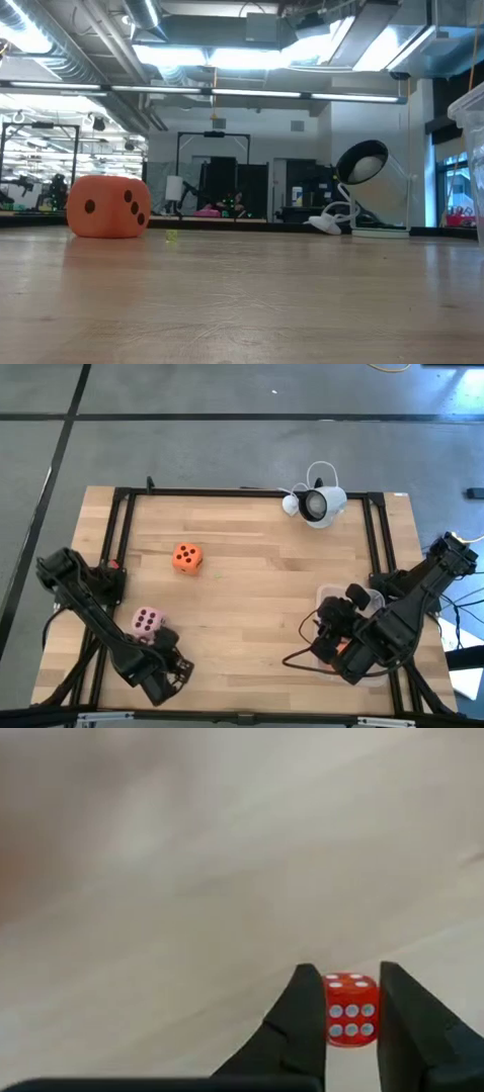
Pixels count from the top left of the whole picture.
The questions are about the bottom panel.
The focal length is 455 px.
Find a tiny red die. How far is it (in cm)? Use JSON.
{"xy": [351, 1010], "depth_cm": 9.1}
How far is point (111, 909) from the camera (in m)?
0.136
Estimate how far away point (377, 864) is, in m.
0.152
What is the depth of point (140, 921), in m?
0.138
